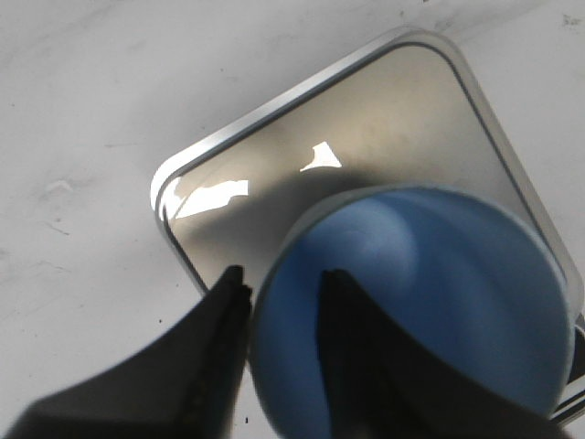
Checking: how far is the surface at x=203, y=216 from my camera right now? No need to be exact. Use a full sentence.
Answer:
The surface at x=203, y=216 lies at roughly 18 centimeters from the camera.
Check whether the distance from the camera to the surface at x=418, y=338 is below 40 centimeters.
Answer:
Yes.
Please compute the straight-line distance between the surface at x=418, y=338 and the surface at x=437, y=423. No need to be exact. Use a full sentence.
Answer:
A string stretched from the surface at x=418, y=338 to the surface at x=437, y=423 would measure 12 centimeters.
